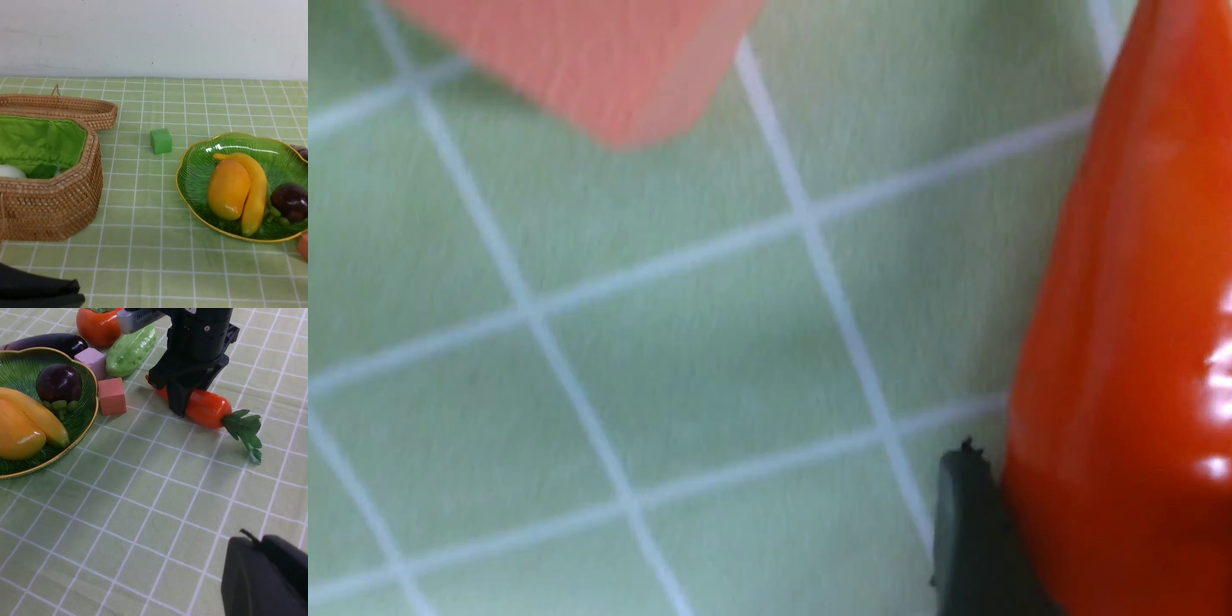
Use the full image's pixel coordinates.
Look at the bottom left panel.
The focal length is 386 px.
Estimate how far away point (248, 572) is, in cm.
9.4
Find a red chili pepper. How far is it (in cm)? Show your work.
Position in the image: (205, 407)
Edge pixels: (191, 395), (260, 441)
Span in pixels = √((260 - 191)² + (441 - 395)²) = 83 px
Physical span ≈ 9.9 cm
Depth = focal length × physical span / span in pixels = 386 × 9.9 / 83 = 46.0 cm
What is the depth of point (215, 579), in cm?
38.8
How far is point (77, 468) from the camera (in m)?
0.49
